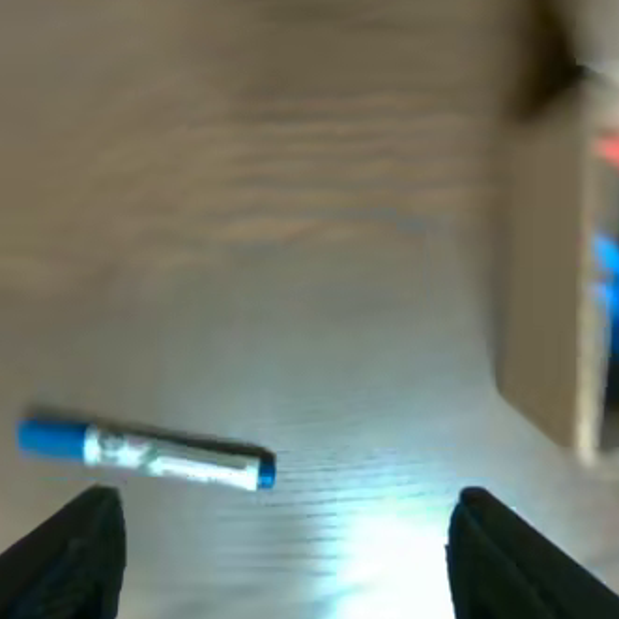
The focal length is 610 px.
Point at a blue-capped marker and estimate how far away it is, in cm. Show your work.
Location: (79, 442)
Opposite edges: (20, 431), (274, 474)
Span in the image = √((274 - 20)² + (474 - 431)²) = 258 px
Real span ≈ 13.9 cm
Depth = focal length · real span / span in the image = 610 · 13.9 / 258 = 32.9 cm
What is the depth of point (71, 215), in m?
0.32
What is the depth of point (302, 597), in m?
0.34
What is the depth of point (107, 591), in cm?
9.2
